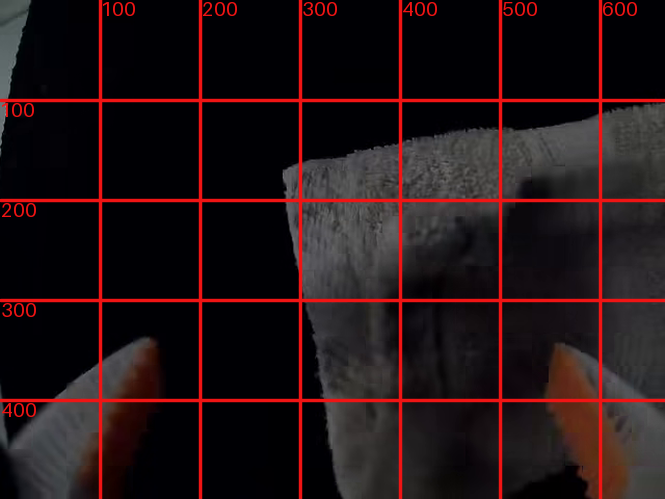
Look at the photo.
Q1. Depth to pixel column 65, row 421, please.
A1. Roughly 4 inches.

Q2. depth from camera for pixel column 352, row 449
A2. Looks like 6 inches.

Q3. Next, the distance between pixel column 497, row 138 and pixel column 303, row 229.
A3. 2 inches

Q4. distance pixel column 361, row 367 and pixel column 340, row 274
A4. Straight line: 1 inch.

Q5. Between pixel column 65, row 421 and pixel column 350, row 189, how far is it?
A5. Approximately 3 inches.

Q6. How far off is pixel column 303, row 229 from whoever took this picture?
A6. 5 inches from the camera.

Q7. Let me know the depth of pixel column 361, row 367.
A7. Roughly 5 inches.

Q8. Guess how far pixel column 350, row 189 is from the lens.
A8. The camera is 5 inches from pixel column 350, row 189.

